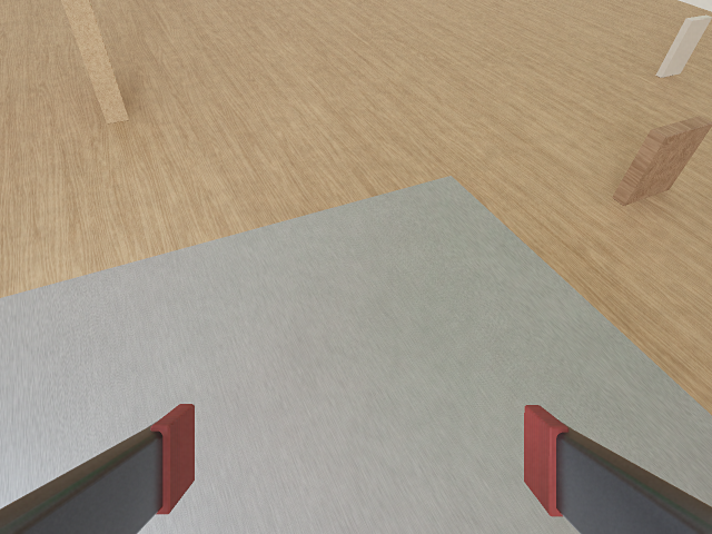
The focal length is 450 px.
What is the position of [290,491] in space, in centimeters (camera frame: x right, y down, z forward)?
(-5.9, 20.3, 40.8)

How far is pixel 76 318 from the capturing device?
0.527m

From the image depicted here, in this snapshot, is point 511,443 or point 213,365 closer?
point 511,443

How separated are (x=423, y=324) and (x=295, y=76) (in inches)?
87.31

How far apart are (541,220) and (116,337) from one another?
60.14 inches

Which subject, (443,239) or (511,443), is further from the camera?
(443,239)

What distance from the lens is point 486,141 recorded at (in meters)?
2.053

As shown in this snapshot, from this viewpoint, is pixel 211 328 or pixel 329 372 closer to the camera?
pixel 329 372

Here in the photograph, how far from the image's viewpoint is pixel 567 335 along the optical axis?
54.8cm

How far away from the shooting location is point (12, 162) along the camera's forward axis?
174.9 cm

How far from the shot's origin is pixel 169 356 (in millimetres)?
498

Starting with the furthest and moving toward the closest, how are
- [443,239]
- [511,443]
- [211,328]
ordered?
[443,239] → [211,328] → [511,443]

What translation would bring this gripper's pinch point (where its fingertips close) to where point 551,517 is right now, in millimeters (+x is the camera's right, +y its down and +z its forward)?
(174, 167, 254)

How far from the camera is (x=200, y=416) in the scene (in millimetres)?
452

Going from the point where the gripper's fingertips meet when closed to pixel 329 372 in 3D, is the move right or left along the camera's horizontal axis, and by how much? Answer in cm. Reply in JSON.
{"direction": "left", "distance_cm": 3.0}

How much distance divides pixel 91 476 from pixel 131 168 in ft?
6.248

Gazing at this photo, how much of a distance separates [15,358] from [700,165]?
8.206ft

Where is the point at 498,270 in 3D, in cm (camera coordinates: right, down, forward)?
(19.7, 0.5, 61.9)

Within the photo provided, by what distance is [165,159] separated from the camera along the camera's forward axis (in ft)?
5.968

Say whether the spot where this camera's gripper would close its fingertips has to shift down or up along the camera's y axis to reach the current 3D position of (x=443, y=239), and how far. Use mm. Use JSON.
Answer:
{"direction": "up", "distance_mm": 98}

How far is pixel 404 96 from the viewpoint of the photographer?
233.2cm

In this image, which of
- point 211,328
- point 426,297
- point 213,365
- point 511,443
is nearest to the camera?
point 511,443

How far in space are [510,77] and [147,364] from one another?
2640 mm

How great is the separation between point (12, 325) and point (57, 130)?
1788 millimetres

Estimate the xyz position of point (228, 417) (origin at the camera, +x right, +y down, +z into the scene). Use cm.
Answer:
(-12.8, 15.2, 45.3)

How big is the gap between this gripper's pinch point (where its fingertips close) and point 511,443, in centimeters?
35.8

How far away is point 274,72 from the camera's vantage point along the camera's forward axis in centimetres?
244.5
